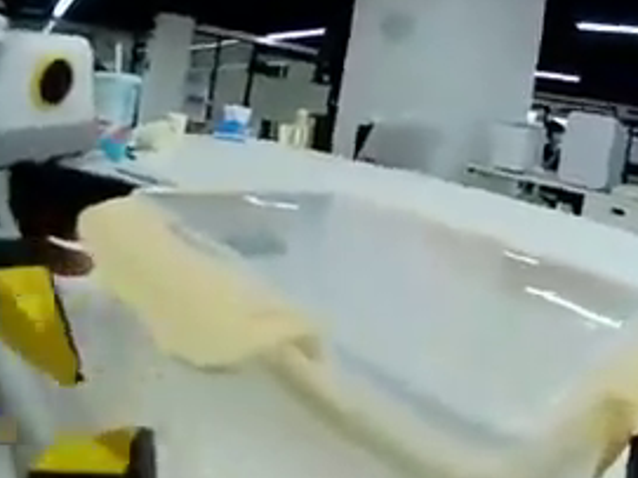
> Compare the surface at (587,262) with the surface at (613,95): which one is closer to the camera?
surface at (587,262)
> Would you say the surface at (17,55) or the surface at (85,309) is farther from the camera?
surface at (85,309)
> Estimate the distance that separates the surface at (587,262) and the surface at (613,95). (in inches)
192.2
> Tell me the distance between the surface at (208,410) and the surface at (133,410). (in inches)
1.4
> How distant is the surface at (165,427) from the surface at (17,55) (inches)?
7.2
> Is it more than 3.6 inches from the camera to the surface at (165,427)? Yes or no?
yes
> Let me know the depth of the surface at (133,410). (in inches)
8.0
